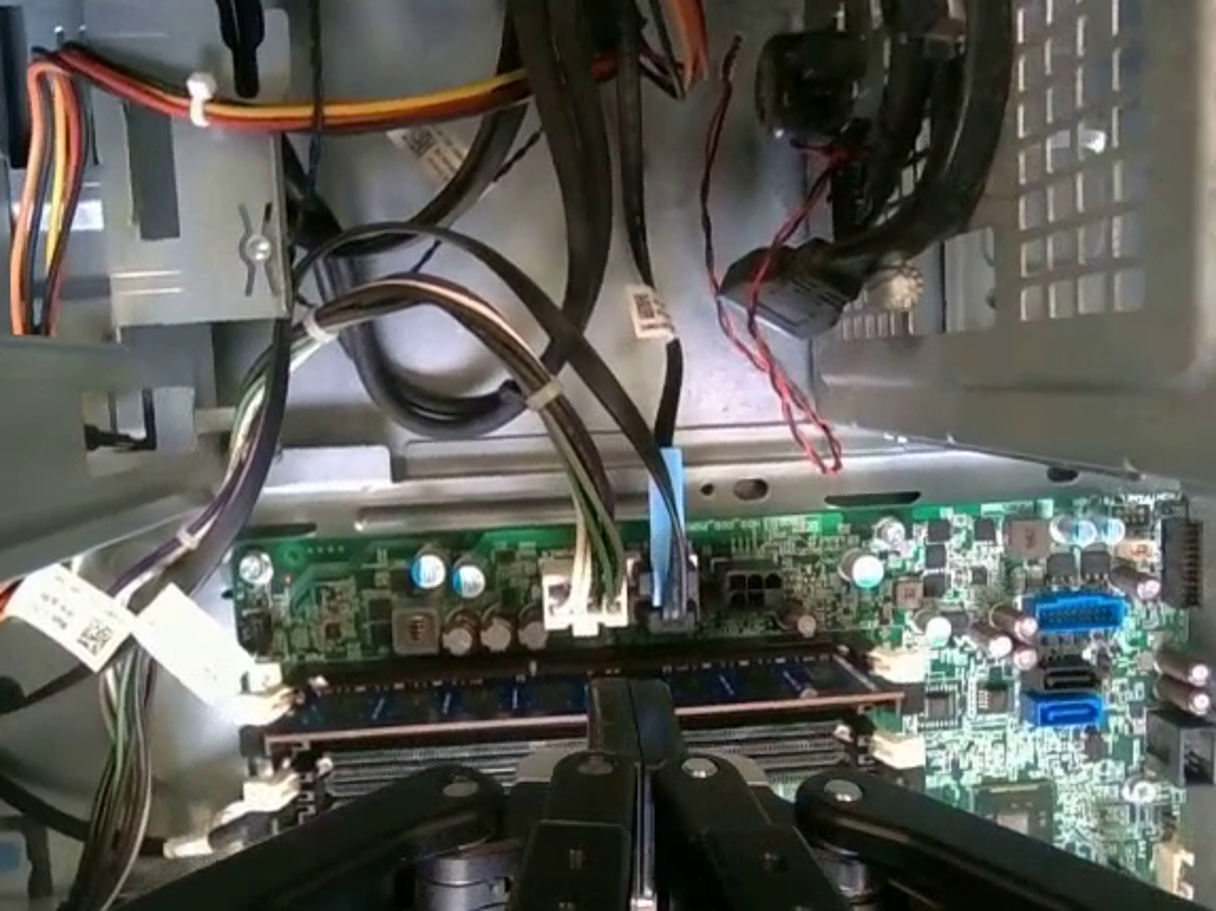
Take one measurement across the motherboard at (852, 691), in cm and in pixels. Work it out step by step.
Actual size ≈ 22.2 cm
Edges: (301, 691), (1206, 691)
Apparent size = 1206 - 301 = 905 px
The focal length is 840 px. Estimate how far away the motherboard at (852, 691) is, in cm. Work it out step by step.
Distance from the camera = focal length × actual size / apparent size = 840 × 22.2 / 905 = 20.6 cm
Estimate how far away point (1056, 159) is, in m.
0.11
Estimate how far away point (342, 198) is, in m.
0.21
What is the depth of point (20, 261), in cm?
18.4
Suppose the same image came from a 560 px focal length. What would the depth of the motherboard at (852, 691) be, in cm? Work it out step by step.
Distance from the camera = focal length × actual size / apparent size = 560 × 22.2 / 905 = 13.7 cm
